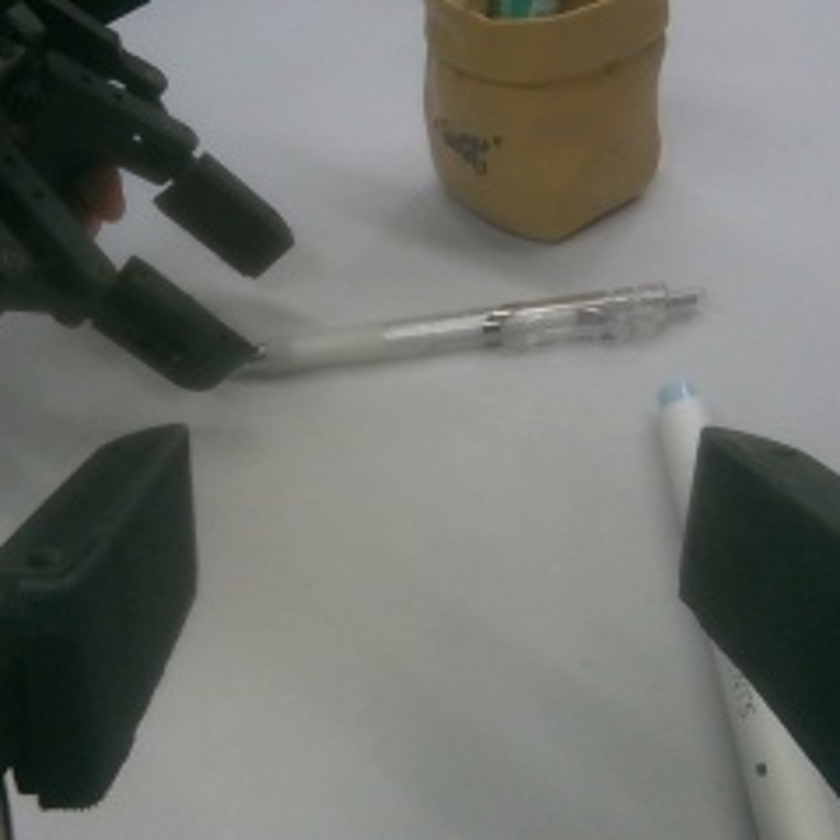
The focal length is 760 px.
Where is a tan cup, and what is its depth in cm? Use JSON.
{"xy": [544, 82], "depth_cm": 22.4}
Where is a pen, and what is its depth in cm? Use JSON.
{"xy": [782, 778], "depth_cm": 13.5}
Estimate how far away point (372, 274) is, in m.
0.275
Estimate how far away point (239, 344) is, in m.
0.209
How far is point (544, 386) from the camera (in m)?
0.223
